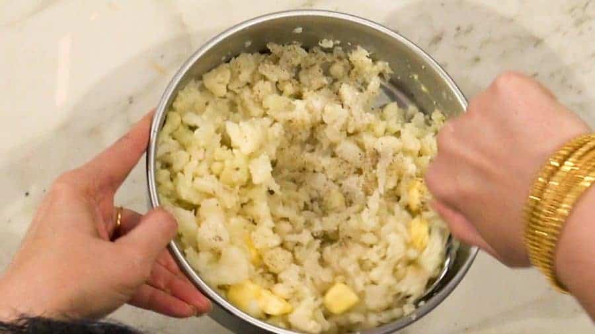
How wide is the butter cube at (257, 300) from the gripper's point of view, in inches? Around 0.7 in, I'd say.
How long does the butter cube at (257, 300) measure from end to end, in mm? Maybe 38 mm.
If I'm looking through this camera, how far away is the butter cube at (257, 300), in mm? Looks like 565 mm.
